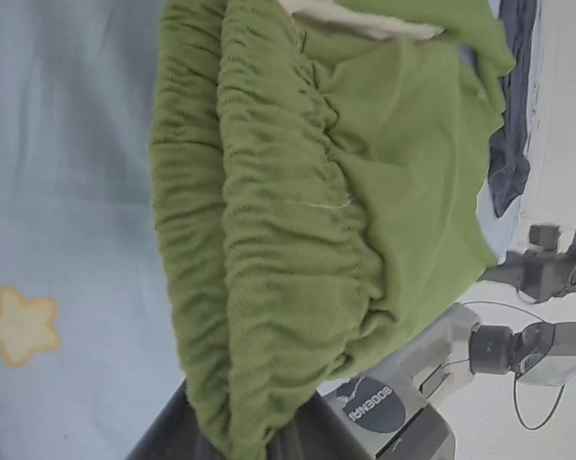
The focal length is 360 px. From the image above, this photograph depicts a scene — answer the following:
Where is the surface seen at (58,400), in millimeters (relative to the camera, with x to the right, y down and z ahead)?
(-105, 84, 144)

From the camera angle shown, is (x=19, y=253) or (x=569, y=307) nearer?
(x=19, y=253)

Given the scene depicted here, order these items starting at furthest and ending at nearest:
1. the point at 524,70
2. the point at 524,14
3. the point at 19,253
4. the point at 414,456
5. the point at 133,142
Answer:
the point at 524,70 → the point at 524,14 → the point at 414,456 → the point at 133,142 → the point at 19,253

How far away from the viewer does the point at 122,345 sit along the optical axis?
162 millimetres

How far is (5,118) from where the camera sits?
99 mm

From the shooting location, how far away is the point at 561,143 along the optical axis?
2.660ft

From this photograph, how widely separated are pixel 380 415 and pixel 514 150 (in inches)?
21.43

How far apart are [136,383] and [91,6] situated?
17.9 centimetres

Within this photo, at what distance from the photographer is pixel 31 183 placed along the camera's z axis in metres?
0.11

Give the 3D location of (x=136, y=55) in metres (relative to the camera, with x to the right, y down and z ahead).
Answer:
(-0.061, -0.070, 0.126)

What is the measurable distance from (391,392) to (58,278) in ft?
1.22

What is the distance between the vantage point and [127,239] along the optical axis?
0.15m

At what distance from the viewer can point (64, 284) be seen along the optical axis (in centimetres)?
13.3

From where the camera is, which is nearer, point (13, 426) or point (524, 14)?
point (13, 426)

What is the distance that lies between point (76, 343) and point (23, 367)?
26mm

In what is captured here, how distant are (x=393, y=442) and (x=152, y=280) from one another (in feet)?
0.98

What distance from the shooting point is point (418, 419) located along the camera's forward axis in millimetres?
366

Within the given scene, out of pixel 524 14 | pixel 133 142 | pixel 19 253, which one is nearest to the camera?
pixel 19 253

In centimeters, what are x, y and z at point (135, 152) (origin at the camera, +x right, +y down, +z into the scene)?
(-6.3, -3.2, 14.0)

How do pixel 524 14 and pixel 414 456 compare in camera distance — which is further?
pixel 524 14

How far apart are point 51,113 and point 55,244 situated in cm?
5.2

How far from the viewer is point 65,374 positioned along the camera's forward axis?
0.14 meters

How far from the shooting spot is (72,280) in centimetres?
13.6
